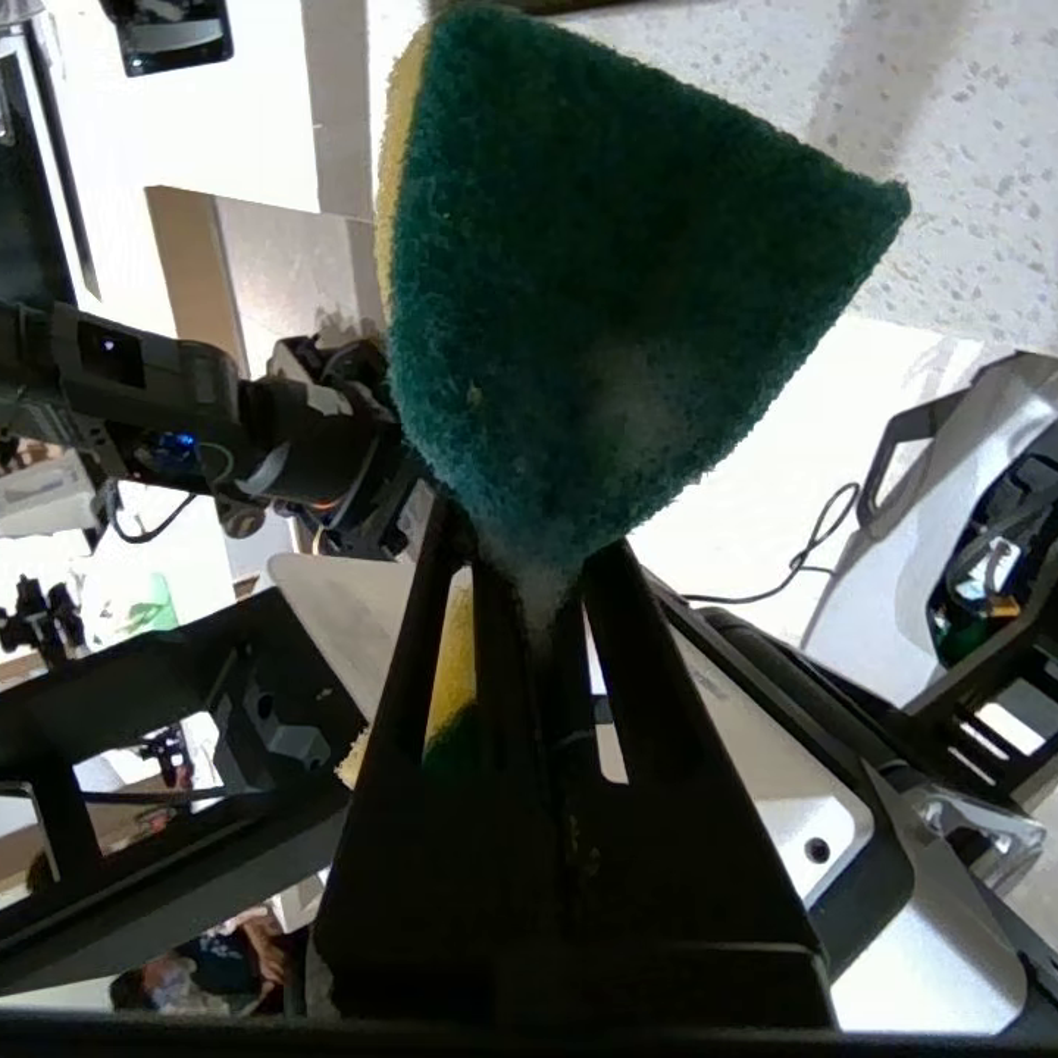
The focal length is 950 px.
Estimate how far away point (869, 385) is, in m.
1.191
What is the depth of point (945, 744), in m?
0.873
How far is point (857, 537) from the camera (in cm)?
112.3
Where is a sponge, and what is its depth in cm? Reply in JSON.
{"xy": [631, 247], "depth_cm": 9.2}
